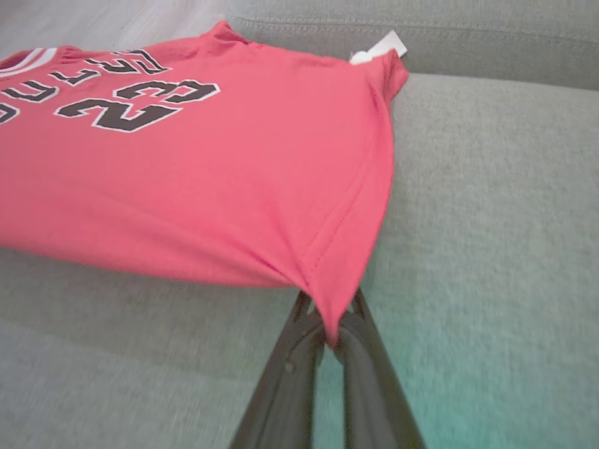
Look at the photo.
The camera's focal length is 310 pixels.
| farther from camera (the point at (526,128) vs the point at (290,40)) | The point at (290,40) |
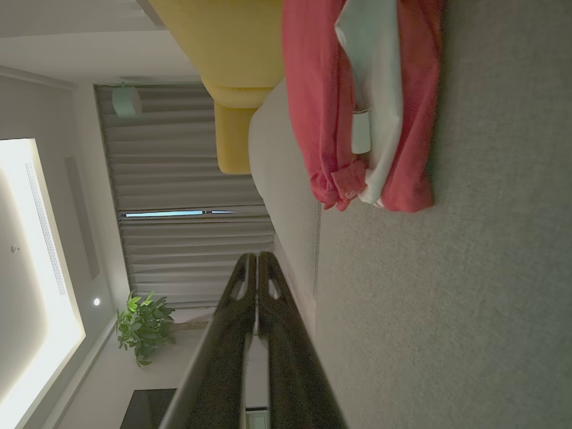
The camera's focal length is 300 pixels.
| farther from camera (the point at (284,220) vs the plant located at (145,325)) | The plant located at (145,325) |
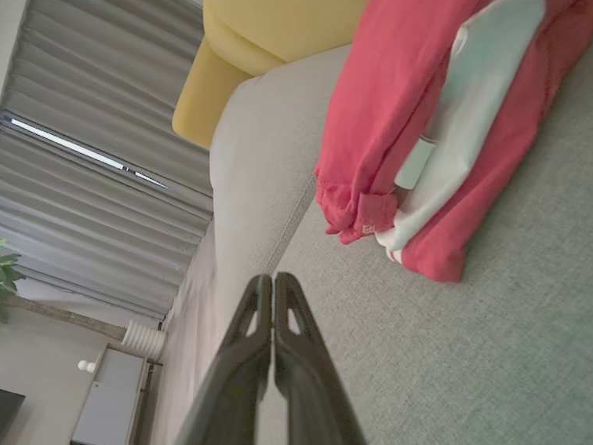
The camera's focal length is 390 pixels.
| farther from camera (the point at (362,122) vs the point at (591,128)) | The point at (362,122) |
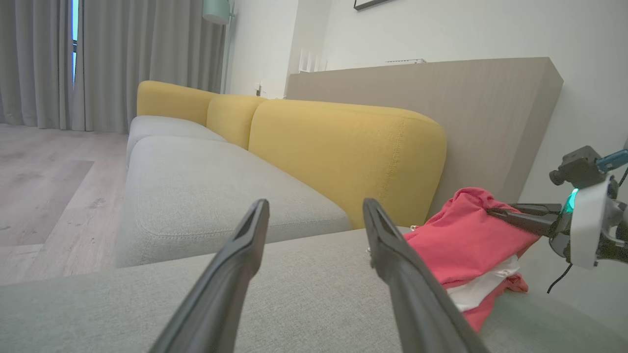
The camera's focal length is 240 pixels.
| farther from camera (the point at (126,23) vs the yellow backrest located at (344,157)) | The point at (126,23) |
